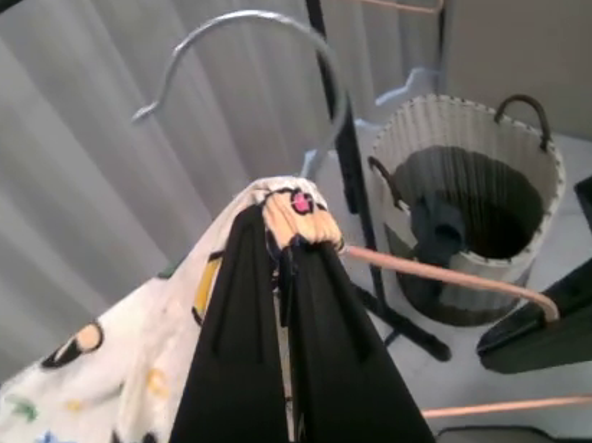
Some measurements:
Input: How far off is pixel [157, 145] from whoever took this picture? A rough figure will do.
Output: 1.3 m
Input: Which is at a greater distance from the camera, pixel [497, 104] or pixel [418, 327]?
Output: pixel [497, 104]
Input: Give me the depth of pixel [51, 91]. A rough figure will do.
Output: 1.0 m
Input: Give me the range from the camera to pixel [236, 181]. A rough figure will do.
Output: 1.6 m
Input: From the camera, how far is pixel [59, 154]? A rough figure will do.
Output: 1.1 m
